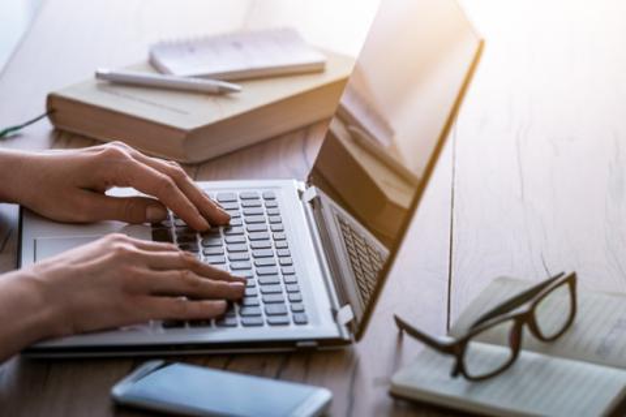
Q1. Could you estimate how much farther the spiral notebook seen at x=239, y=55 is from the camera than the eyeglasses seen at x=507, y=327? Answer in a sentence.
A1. The front-to-back separation from the eyeglasses seen at x=507, y=327 back to the spiral notebook seen at x=239, y=55 is 0.51 m.

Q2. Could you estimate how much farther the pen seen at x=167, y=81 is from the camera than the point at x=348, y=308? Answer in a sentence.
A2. The front-to-back separation from the point at x=348, y=308 back to the pen seen at x=167, y=81 is 0.40 m.

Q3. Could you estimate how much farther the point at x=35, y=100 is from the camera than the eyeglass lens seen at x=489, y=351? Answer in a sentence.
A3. The front-to-back separation from the eyeglass lens seen at x=489, y=351 back to the point at x=35, y=100 is 0.49 m.

